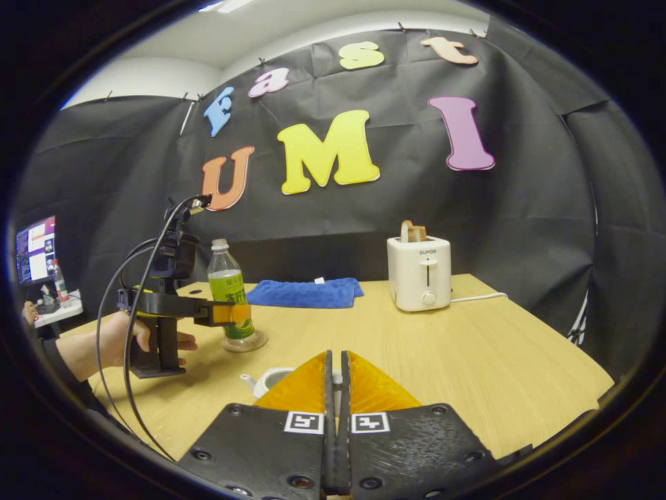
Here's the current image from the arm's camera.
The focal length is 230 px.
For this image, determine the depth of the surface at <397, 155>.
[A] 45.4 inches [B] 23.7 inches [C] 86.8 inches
[B]
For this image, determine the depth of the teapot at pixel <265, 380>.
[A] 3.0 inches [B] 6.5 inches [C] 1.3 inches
[B]
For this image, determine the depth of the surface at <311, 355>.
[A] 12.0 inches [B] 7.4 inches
[A]
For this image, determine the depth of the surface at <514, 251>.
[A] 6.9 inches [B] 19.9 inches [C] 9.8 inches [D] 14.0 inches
[B]
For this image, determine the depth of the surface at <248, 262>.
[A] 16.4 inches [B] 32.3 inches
[B]
